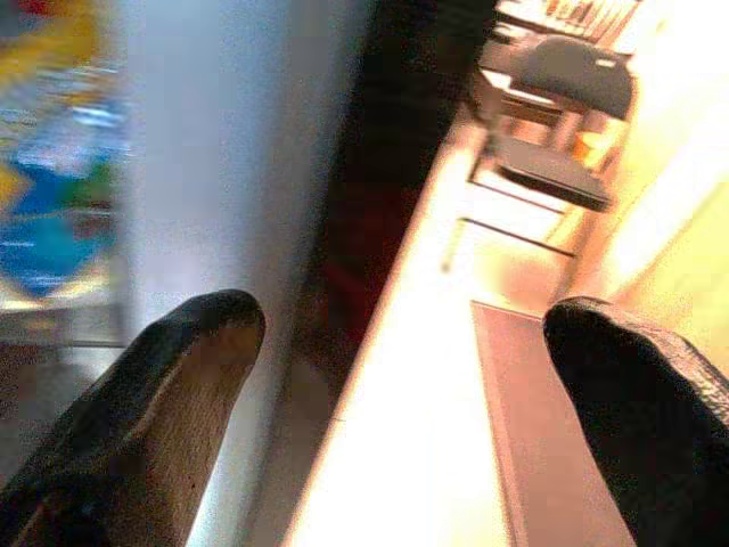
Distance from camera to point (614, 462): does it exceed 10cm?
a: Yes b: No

b

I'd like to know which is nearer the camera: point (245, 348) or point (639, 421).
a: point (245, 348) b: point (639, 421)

b

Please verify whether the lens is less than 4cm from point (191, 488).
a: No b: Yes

a

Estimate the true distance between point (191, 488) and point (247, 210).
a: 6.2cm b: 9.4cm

a

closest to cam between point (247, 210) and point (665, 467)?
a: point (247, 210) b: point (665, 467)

b

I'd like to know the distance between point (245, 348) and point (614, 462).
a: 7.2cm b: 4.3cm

a

